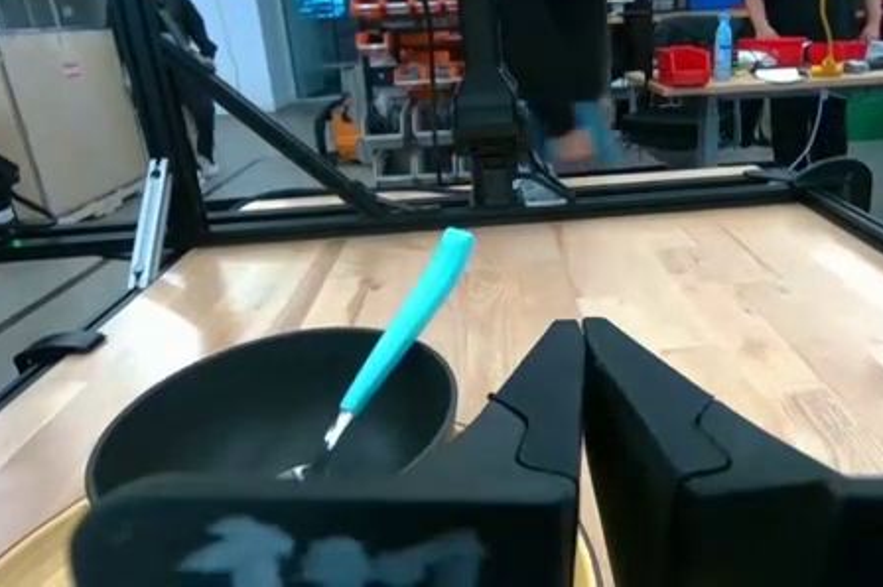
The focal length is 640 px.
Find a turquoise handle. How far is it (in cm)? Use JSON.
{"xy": [448, 262], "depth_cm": 32.9}
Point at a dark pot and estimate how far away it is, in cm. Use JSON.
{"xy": [233, 418], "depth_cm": 31.8}
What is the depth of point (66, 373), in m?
0.48
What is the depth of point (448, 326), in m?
0.52
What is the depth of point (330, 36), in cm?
491.0
